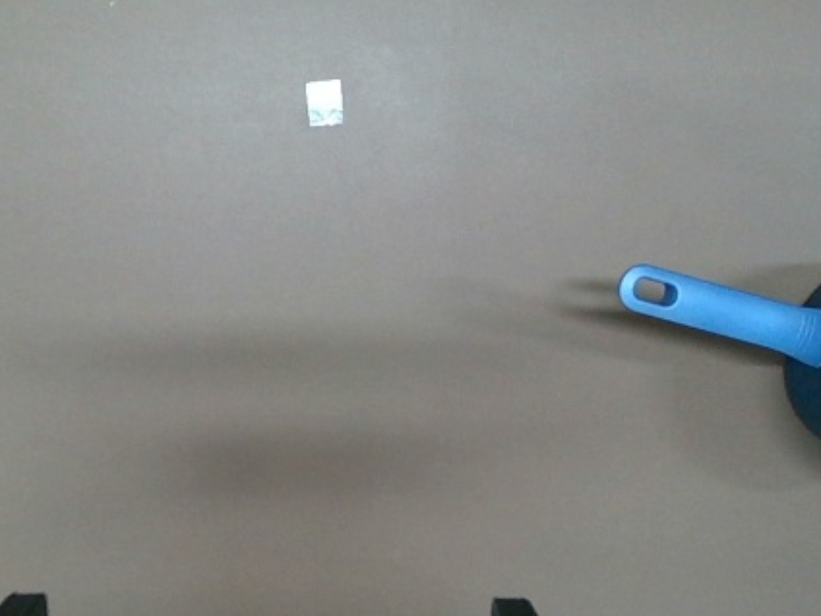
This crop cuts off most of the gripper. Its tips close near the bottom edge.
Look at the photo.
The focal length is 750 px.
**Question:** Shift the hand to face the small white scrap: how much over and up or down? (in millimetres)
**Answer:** 13 mm right, then 193 mm up

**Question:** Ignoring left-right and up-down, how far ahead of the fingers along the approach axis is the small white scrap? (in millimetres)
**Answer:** approx. 381 mm

